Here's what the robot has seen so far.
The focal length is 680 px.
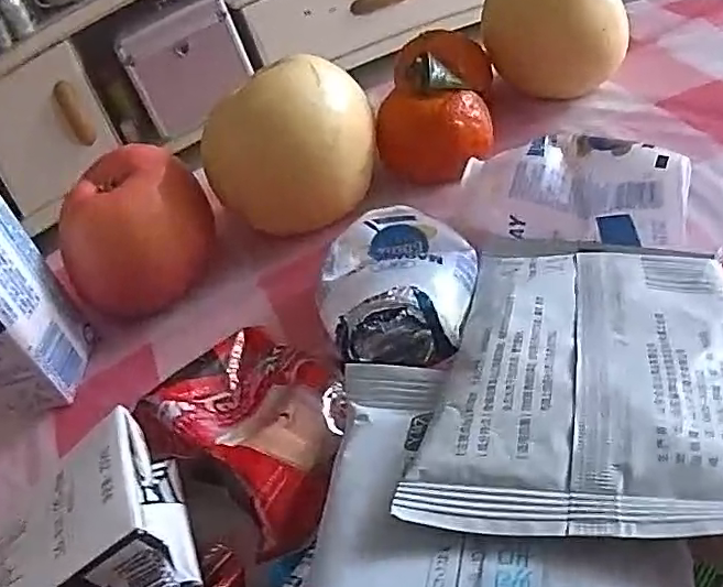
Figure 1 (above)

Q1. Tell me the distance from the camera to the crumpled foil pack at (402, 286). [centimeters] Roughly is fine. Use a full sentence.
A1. The crumpled foil pack at (402, 286) lies at roughly 20 centimetres from the camera.

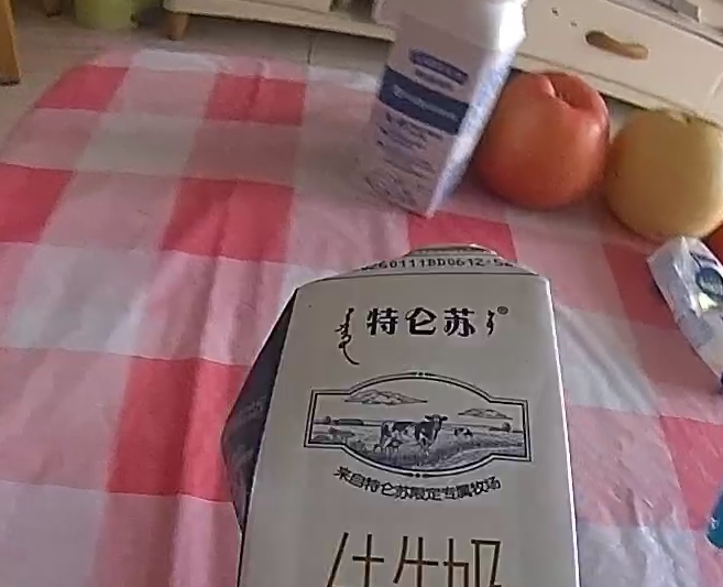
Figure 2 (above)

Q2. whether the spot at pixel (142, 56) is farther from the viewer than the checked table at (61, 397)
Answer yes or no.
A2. yes

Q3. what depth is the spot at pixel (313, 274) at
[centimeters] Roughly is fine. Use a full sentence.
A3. The distance between the lens and the spot at pixel (313, 274) is 29 centimetres.

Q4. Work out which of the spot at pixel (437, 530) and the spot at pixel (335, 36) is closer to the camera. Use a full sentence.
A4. In the depth comparison of the spot at pixel (437, 530) and the spot at pixel (335, 36), the closer one is the spot at pixel (437, 530).

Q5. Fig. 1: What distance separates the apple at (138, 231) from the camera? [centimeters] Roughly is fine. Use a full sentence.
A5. Relative to the camera, the apple at (138, 231) sits at a depth of 28 centimetres.

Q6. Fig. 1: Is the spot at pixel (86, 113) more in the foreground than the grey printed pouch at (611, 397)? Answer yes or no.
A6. no

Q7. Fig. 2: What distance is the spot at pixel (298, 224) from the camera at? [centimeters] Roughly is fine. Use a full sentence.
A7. The spot at pixel (298, 224) lies at roughly 31 centimetres from the camera.

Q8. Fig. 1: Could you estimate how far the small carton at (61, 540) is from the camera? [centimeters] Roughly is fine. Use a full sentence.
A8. Looking through the camera, the small carton at (61, 540) is about 16 centimetres away.

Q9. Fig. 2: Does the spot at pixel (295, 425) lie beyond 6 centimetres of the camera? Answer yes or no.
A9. yes

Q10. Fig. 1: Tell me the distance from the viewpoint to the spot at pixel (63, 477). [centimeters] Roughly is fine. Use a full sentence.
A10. The spot at pixel (63, 477) appears at a camera distance of 19 centimetres.

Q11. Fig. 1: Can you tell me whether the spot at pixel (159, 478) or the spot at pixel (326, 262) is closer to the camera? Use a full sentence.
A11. The nearer to the camera, of the spot at pixel (159, 478) and the spot at pixel (326, 262), is the spot at pixel (159, 478).

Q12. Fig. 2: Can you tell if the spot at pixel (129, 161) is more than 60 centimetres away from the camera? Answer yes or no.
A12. no

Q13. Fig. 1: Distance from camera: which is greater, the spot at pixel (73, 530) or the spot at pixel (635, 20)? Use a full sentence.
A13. Seen from the camera, of the spot at pixel (73, 530) and the spot at pixel (635, 20) the further one is the spot at pixel (635, 20).

